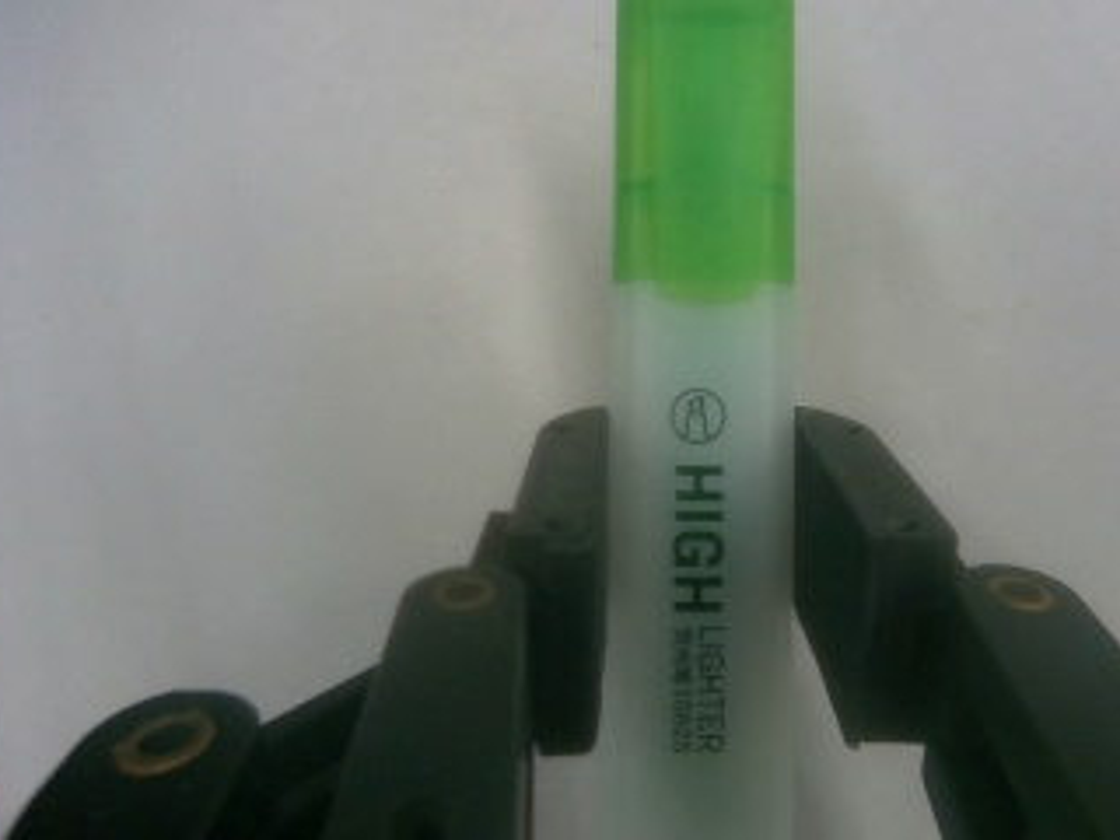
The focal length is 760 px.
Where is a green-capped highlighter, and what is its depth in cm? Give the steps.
Pixel: (698, 691)
Edge pixels: (614, 419), (789, 420)
Apparent span = √((789 - 614)² + (420 - 419)²) = 175 px
Physical span ≈ 2.0 cm
Distance from the camera = focal length · physical span / apparent span = 760 · 2.0 / 175 = 8.7 cm
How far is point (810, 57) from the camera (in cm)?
15.6
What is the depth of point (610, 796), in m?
0.086
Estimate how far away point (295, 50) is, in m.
0.162
